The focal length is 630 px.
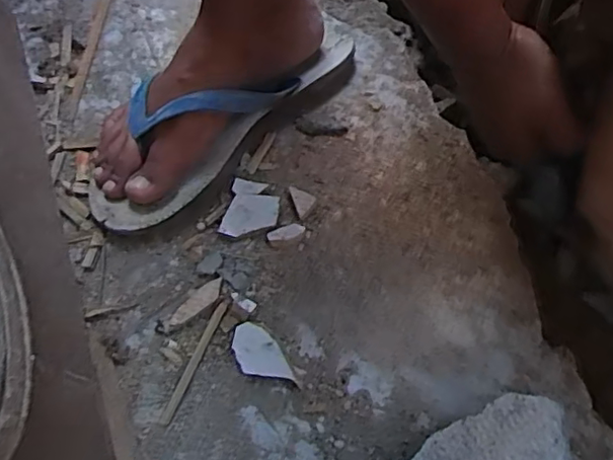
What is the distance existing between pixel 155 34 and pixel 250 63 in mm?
165

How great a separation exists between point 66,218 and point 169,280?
93 millimetres

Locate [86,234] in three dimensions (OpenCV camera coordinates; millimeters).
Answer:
(-162, 3, 472)

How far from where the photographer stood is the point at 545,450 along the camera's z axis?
32.3 cm

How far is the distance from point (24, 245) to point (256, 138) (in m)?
0.194

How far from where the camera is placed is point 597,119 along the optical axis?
0.387 m

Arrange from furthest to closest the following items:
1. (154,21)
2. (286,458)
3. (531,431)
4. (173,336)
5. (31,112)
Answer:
(154,21)
(31,112)
(173,336)
(286,458)
(531,431)

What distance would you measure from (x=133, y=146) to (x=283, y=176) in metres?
0.114

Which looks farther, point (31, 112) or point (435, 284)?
point (31, 112)

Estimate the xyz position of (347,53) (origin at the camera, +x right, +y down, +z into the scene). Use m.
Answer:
(0.035, -0.153, 0.548)

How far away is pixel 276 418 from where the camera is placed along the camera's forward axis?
395mm

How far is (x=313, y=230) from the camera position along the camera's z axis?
465mm

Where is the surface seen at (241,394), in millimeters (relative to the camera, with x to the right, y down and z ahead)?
(-41, 105, 404)

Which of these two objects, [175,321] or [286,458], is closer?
[286,458]

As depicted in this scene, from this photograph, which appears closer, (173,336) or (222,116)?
(173,336)

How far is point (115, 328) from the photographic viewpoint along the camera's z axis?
1.419 ft

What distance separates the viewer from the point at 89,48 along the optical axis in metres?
0.581

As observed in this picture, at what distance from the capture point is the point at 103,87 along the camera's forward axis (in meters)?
0.558

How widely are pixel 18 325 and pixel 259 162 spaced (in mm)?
221

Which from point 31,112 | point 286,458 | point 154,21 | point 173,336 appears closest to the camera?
point 286,458

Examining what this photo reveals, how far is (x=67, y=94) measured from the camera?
549 mm

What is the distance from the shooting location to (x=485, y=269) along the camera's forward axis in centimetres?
44.4

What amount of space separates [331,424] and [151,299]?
0.501 ft
